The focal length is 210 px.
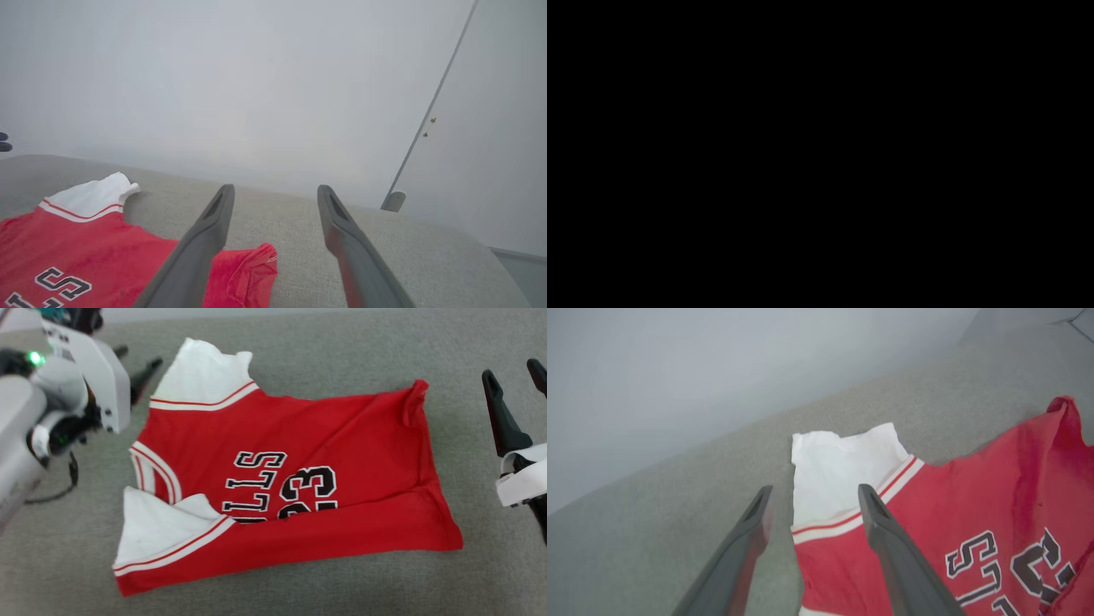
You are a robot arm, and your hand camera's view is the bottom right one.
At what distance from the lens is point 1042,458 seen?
0.252m
